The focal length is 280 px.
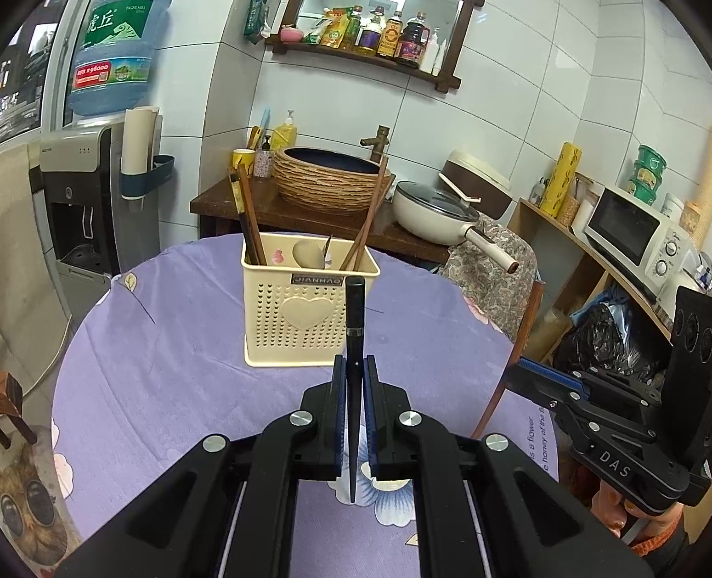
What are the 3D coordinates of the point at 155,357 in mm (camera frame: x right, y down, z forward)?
(-258, 88, 290)

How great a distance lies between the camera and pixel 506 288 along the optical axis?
2.901ft

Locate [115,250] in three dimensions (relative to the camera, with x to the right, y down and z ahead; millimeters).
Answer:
(-668, -108, 567)

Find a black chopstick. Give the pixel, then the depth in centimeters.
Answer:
[353,325], 10.9 centimeters

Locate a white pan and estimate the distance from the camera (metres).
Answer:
(439, 209), 0.739 metres

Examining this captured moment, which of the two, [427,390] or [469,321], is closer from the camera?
[427,390]

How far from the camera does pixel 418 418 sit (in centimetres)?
7.7

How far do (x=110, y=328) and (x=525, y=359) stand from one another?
1.571ft

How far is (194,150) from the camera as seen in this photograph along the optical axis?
665 mm

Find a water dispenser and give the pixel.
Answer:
[77,200]

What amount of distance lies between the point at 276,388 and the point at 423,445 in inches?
11.38

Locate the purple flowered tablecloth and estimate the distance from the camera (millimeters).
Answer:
[168,384], 270 millimeters

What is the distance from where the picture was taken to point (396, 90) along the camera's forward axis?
0.914 m

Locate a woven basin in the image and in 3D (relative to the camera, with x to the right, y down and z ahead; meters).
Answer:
(330, 177), at (-0.067, -0.298, 0.712)

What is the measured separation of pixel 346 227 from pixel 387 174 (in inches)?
9.11

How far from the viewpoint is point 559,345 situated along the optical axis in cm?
80.6

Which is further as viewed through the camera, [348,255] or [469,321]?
[469,321]

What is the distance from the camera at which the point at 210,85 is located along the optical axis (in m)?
0.558

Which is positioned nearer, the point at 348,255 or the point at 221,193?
the point at 348,255

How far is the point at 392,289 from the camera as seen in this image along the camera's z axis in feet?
1.828

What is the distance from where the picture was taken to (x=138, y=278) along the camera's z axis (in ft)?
1.241

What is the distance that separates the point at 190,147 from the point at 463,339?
34.25 inches

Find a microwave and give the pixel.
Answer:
(629, 233)
